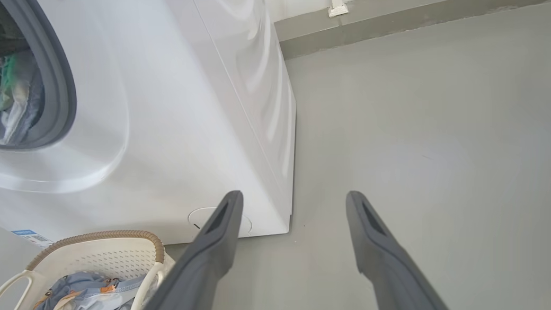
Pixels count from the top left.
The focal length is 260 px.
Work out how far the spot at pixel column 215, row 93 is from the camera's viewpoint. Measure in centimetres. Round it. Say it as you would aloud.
twenty-five centimetres
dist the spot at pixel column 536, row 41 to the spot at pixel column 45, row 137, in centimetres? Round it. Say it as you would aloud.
one hundred one centimetres
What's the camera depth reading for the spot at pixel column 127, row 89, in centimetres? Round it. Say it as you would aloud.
twenty-five centimetres
